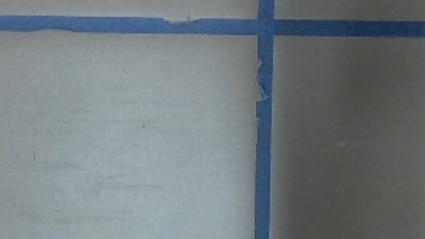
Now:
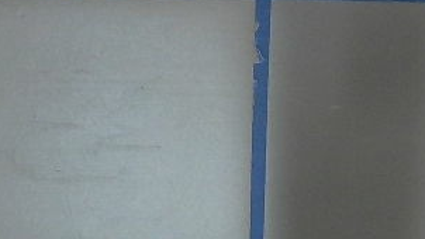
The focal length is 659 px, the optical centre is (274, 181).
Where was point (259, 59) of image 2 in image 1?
[262, 96]
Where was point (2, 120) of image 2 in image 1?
[1, 161]
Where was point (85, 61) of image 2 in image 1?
[85, 100]
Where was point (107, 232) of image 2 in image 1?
out of view
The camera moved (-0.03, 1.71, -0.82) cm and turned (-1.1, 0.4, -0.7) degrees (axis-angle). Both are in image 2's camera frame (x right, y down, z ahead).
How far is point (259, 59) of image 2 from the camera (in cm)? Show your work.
Same point in image 1: (262, 96)
Lens distortion: small
Corrected for the turn = (262, 96) rotated by (1.1, -0.4, 0.7) degrees = (258, 83)
Shift in y = 83 - 59 = 24 px
Pixels from centre = 83 - 181 = -98 px
Depth = (focal length * move down - pixels from centre * move ahead) / shift = (659 * 1.71 - (-98) * (-0.82)) / 24 = (1126.89 - 80.36) / 24 = 1046.53 / 24 = 43.6 cm
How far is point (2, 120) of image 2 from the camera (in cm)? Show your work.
Same point in image 1: (1, 161)
Lens distortion: small
Corrected for the turn = (1, 161) rotated by (1.1, -0.4, 0.7) degrees = (-4, 145)
Shift in y = 145 - 120 = 25 px
Pixels from centre = 145 - 181 = -36 px
Depth = (focal length * move down - pixels from centre * move ahead) / shift = (659 * 1.71 - (-36) * (-0.82)) / 25 = (1126.89 - 29.52) / 25 = 1097.37 / 25 = 43.9 cm
